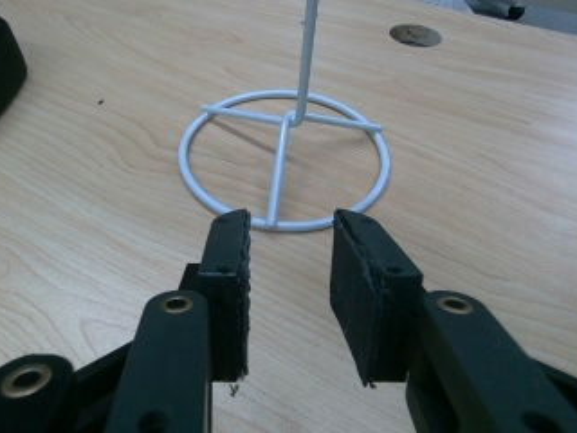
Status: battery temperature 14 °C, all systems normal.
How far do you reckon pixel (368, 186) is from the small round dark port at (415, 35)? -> The direct distance between pixel (368, 186) and the small round dark port at (415, 35) works out to 22 centimetres.
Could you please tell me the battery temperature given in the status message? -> 14 °C
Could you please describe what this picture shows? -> A black two-fingered gripper is held open over a light wood-grain table, facing a pale wire stand with a round base and an upright rod.
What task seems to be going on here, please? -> The open gripper seems to be approaching the wire stand, perhaps to grasp it or something on it.
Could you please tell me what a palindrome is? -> A palindrome is a word or phrase that reads the same forwards and backwards, such as "level".
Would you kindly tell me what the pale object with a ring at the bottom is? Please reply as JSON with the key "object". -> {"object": "wire stand"}
